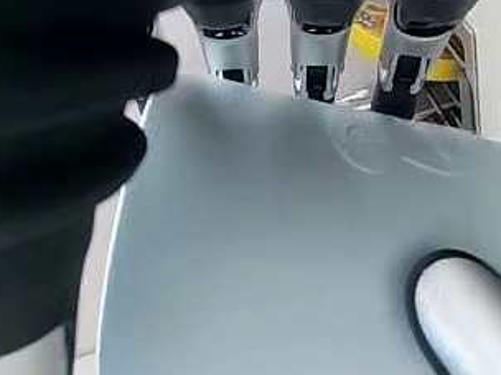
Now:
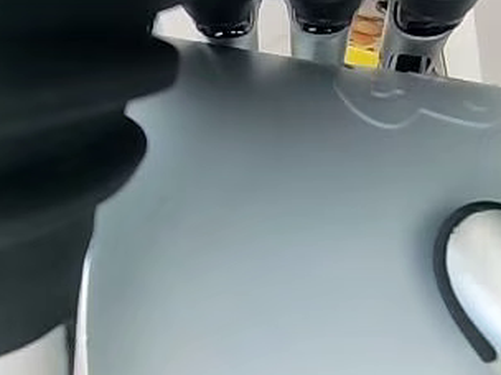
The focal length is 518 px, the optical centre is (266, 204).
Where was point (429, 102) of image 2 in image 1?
moved
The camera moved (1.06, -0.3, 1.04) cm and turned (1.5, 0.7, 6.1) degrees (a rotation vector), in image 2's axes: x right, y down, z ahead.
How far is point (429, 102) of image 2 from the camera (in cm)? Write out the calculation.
In image 1: it moved, so can't triangulate
Depth ≈ 10.0 cm
